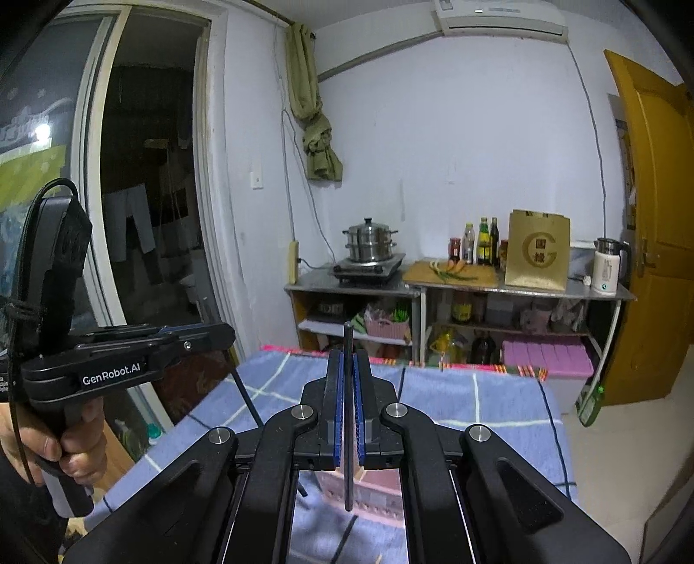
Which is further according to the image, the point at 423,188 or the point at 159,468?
the point at 423,188

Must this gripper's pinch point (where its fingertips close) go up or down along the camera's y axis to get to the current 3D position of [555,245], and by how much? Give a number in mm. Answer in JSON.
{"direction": "up", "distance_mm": 223}

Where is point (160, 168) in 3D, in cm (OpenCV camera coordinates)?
(-209.9, -138.9, 225.6)

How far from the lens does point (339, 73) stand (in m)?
1.36

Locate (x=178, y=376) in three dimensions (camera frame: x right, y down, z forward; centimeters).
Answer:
(-133.1, 68.0, 175.5)

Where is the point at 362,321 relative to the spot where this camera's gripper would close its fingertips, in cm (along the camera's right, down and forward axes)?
(9.2, 12.7, 130.4)

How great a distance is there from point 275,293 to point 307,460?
4.611 feet

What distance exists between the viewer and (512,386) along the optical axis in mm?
476

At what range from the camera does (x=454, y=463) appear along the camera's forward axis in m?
0.06

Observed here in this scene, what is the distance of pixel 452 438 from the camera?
0.07 meters

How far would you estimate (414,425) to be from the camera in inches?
2.74

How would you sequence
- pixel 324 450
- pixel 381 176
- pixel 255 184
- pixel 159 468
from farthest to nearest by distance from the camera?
pixel 381 176 → pixel 255 184 → pixel 159 468 → pixel 324 450

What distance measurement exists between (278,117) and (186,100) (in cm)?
163.9

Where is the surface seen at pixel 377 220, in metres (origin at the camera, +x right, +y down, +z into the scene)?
(0.200, -0.447, 1.644)

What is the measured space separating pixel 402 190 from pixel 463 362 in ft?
3.66

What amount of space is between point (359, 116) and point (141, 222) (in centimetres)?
223.8

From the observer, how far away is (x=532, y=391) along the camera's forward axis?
44.3cm

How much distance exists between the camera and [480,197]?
1306mm

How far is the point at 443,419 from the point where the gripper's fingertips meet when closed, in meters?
0.42

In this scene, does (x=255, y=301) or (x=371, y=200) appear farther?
(x=371, y=200)

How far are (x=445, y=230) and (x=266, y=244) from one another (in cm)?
101.0

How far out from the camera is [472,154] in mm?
1246

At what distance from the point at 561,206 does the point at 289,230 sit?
1588mm

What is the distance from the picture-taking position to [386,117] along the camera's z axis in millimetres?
1382

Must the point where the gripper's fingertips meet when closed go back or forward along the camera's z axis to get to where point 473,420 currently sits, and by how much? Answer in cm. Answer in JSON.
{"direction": "forward", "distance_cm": 29.4}

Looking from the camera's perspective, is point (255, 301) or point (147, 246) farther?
point (147, 246)

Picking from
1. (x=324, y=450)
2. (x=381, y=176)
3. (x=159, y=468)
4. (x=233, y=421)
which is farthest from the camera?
(x=381, y=176)
